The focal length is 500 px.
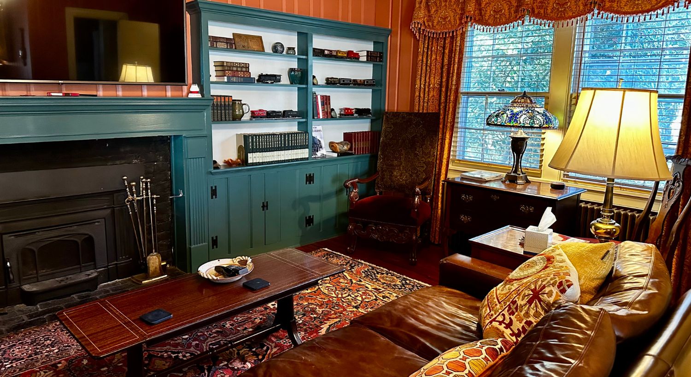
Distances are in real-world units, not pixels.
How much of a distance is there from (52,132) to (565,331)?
312 centimetres

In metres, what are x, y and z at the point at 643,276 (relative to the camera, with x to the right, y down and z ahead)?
(1.00, 0.29, 1.68)

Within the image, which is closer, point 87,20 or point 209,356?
point 209,356

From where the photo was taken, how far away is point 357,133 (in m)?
5.12

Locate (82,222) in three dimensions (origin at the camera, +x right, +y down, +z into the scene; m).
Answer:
(-1.85, 0.24, 3.52)

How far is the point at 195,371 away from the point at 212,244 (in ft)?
5.33

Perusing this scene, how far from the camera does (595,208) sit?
3.83 m

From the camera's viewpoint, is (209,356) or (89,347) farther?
(209,356)

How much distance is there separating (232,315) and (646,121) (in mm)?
1939

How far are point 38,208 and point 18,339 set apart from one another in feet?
2.81

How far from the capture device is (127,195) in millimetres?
3725

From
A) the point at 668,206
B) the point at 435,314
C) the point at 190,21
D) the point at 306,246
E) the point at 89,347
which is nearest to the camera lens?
the point at 89,347

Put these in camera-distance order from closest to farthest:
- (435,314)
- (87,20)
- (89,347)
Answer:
(89,347)
(435,314)
(87,20)

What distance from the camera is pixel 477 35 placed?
4625 millimetres

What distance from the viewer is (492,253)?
2812 mm

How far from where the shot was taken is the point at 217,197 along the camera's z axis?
4070 millimetres

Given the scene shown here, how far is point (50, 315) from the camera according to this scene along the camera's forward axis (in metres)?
3.21

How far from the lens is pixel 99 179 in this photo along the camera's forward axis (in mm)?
3537

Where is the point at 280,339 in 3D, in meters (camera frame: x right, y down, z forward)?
(-0.38, 0.88, 2.93)

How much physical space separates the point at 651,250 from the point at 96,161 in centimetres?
337

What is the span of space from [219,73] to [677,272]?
3.70 metres

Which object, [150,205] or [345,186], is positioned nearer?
[150,205]

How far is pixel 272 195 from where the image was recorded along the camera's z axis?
14.6 ft
